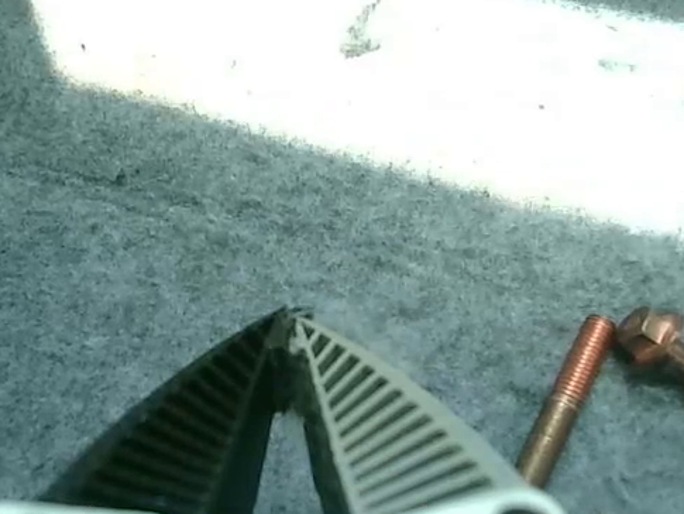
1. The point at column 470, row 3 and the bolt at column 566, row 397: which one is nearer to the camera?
the bolt at column 566, row 397
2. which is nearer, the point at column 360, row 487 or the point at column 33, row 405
the point at column 360, row 487
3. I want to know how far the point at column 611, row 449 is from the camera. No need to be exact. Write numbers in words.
one hundred ninety-six millimetres
